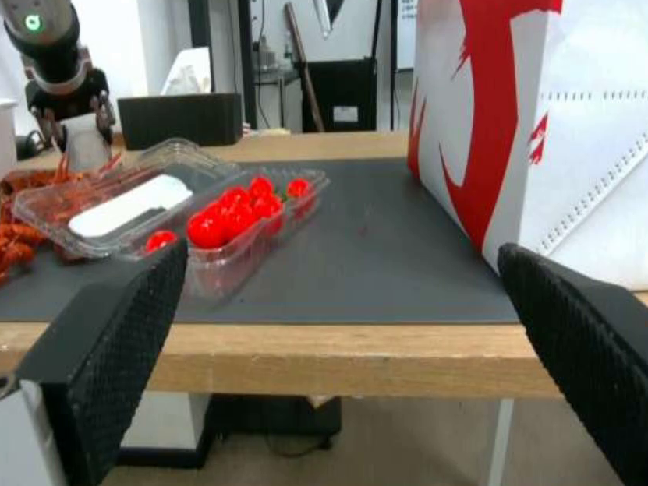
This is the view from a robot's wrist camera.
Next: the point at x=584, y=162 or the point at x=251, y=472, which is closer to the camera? The point at x=584, y=162
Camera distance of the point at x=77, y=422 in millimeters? 69mm
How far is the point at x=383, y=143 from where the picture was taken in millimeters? 693mm
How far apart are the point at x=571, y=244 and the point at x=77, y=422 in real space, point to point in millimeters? 268mm
